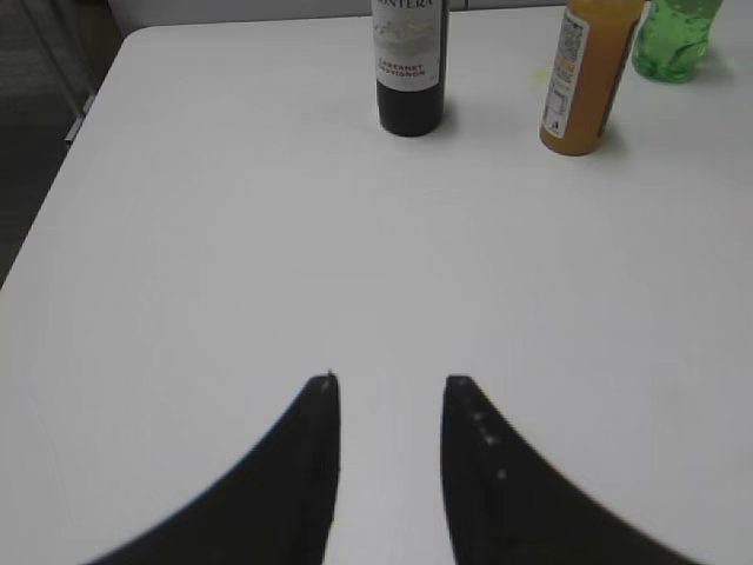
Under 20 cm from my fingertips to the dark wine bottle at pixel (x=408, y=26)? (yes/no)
no
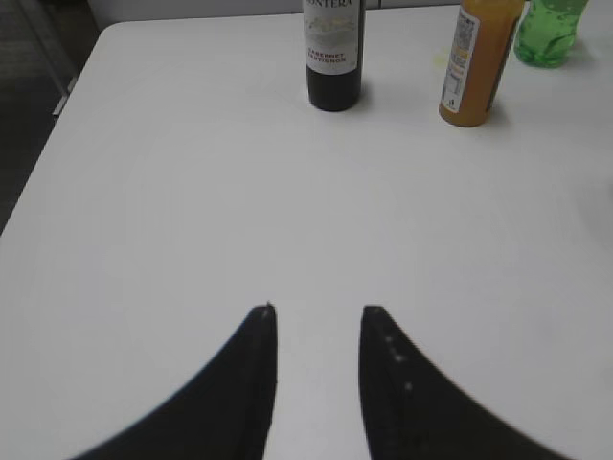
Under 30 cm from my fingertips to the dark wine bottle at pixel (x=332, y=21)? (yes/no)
no
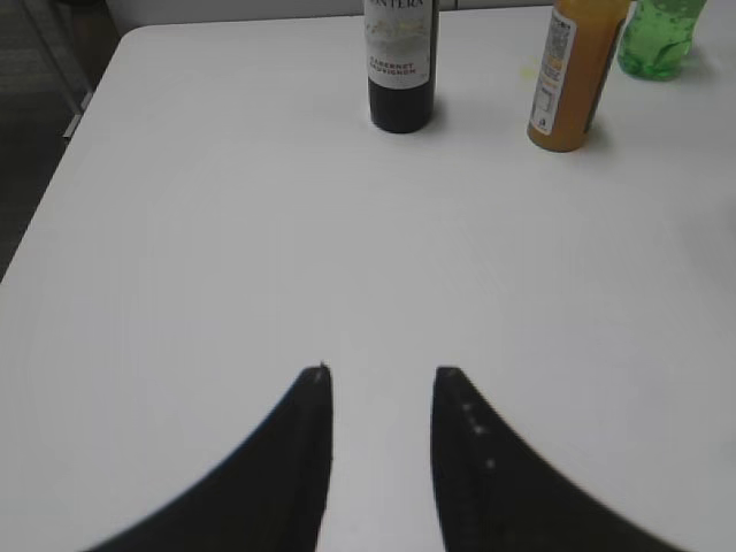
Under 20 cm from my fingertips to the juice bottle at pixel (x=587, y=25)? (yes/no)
no
